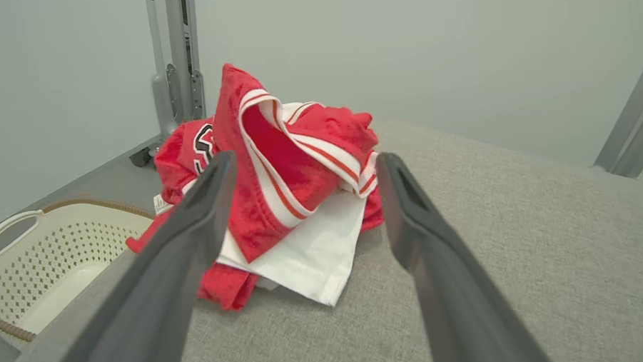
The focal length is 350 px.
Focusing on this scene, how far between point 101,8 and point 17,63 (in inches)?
7.95

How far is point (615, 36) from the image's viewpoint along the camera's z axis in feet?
1.949

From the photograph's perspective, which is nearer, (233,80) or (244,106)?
(244,106)

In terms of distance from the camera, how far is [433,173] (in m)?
0.389

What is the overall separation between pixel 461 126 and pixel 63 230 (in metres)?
0.824

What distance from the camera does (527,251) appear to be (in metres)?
0.304

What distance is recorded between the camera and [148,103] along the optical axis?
0.873 metres

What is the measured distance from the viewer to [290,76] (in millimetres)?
858

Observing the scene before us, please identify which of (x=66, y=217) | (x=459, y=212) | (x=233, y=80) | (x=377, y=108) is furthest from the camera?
(x=377, y=108)

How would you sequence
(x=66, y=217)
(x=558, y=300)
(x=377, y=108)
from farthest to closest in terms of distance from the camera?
(x=377, y=108), (x=66, y=217), (x=558, y=300)

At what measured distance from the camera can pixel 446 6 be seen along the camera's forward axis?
0.657 meters

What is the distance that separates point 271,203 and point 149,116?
81.4 centimetres

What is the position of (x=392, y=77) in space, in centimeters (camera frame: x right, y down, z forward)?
(15.8, -23.1, 76.8)

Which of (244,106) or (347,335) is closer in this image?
(244,106)

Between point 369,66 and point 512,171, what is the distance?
44.9cm

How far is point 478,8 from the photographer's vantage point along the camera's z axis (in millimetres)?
641

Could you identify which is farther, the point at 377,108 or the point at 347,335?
the point at 377,108

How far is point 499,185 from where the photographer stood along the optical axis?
0.380 meters

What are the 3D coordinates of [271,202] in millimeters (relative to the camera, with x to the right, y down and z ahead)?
(-32, 13, 223)

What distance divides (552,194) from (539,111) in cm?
40.7

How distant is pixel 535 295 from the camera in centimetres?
27.1

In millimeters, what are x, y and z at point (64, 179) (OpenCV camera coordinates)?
(-568, -1, 730)

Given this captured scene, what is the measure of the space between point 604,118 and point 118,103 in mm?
1022
